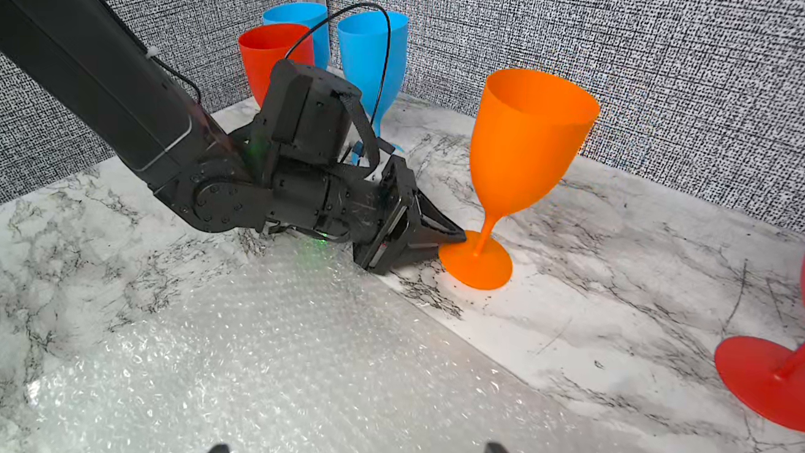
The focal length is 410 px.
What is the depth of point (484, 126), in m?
0.301
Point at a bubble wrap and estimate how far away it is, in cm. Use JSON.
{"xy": [293, 363], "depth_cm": 36.3}
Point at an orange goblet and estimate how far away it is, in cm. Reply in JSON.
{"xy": [534, 158], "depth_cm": 28.6}
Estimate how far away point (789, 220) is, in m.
0.445
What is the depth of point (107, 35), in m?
0.230
